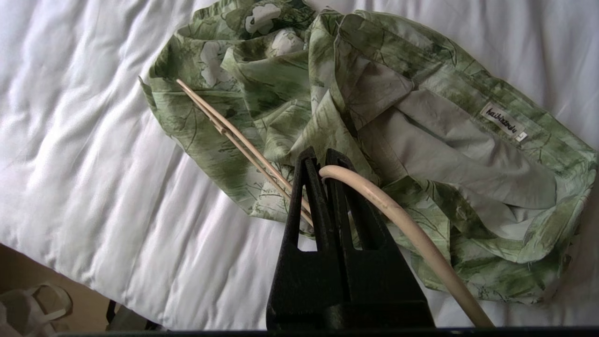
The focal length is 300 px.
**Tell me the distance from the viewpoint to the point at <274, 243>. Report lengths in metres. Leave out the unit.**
0.388

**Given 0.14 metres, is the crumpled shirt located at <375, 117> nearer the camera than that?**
No.

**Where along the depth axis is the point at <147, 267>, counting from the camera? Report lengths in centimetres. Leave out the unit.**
41.6

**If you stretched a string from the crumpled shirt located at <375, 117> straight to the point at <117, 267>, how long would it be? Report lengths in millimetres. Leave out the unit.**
402

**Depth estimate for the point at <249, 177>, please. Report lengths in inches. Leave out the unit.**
14.1

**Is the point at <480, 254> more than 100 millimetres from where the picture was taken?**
Yes.

